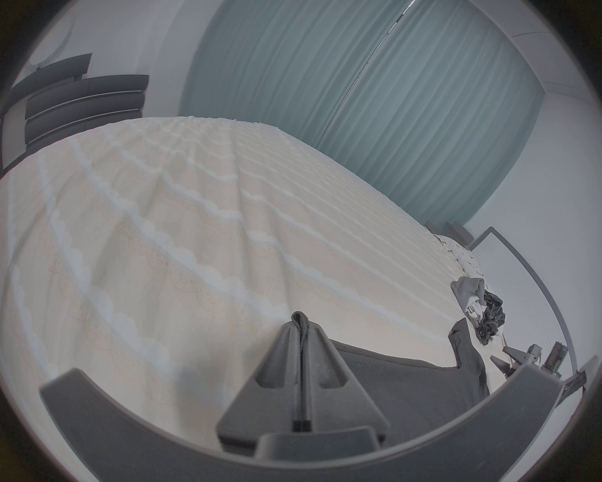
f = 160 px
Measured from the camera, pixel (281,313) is 0.141 m away.
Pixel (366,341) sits 0.159 m from the camera.
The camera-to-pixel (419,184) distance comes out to 1.243 m.
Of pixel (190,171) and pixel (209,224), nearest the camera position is pixel (209,224).
